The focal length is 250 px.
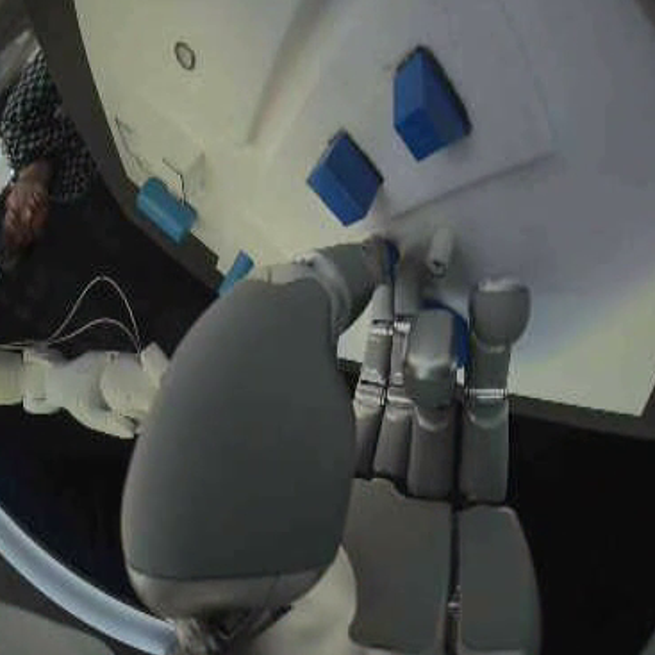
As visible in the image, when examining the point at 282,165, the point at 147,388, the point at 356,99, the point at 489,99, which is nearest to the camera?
the point at 489,99

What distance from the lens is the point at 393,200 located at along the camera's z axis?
9.0 centimetres

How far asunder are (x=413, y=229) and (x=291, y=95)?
2.67 inches

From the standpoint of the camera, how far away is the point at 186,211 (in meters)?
0.210

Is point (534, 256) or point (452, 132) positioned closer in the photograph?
point (452, 132)

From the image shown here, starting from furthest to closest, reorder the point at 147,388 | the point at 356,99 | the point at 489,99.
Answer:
the point at 147,388, the point at 356,99, the point at 489,99

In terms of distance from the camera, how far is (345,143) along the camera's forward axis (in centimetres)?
7.6

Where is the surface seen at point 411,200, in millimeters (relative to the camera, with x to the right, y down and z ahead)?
(32, -39, 86)

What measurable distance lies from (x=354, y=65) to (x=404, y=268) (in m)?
0.081

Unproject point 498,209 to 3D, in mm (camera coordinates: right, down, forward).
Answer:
(62, -34, 71)

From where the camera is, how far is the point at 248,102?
83 mm

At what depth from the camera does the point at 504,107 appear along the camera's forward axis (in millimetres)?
44

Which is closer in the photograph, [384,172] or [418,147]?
[418,147]

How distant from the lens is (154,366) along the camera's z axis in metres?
0.296

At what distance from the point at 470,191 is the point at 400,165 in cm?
2.6

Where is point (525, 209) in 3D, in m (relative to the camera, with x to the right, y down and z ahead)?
(0.069, -0.033, 0.065)

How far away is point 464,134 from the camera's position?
0.055 metres

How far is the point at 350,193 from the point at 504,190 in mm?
53

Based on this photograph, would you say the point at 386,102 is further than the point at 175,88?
No

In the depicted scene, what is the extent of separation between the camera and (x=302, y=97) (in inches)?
2.98

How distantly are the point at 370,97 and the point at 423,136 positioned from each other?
0.028 m

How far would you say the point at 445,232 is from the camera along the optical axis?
0.093 m

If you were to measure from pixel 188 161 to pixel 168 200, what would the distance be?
0.325 feet
